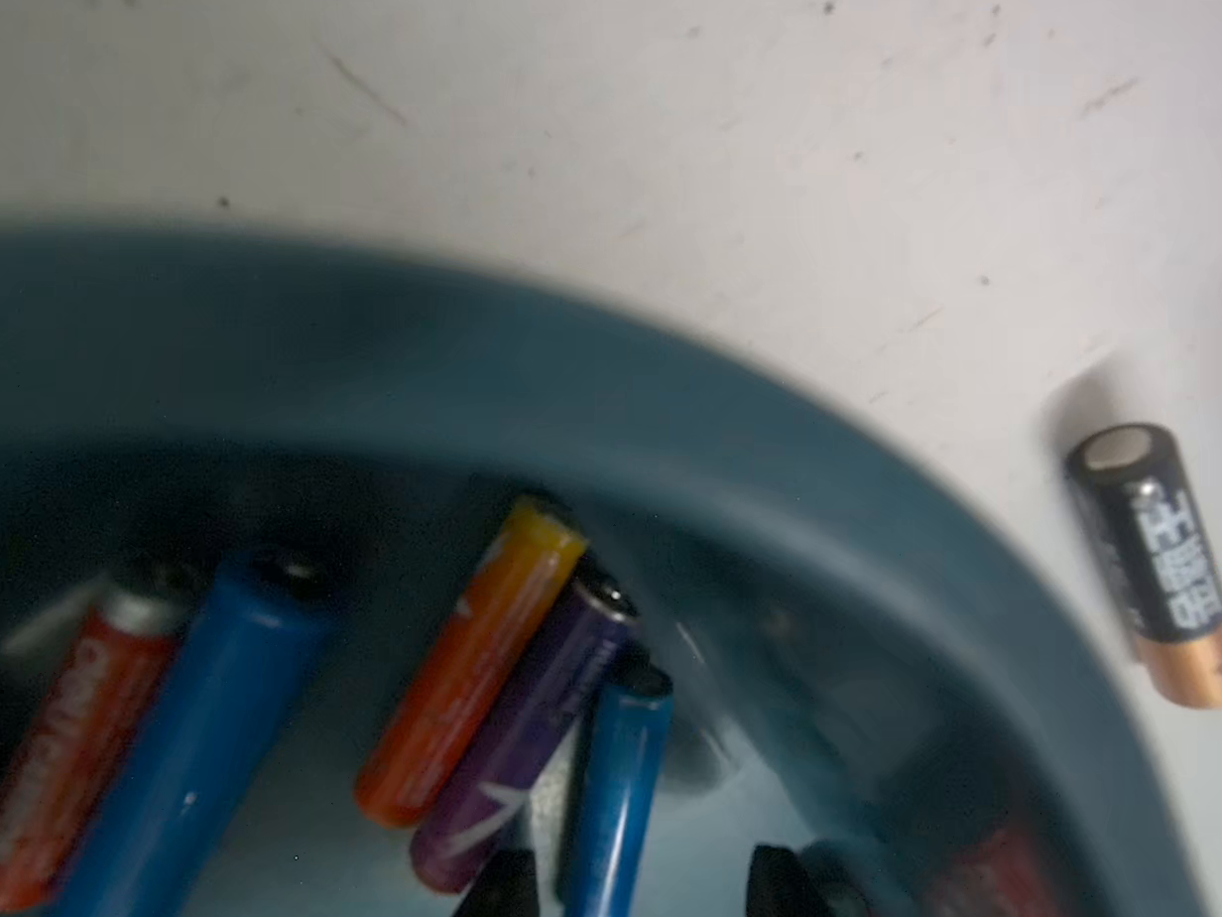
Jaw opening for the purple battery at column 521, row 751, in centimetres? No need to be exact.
~1 cm.
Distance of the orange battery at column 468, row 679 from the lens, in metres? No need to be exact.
~0.08 m.
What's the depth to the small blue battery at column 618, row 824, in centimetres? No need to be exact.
~9 cm.
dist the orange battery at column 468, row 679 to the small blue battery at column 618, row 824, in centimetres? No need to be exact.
~3 cm.
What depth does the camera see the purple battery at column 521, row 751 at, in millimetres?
~88 mm.
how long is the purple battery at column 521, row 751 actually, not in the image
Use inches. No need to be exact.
~2 in.
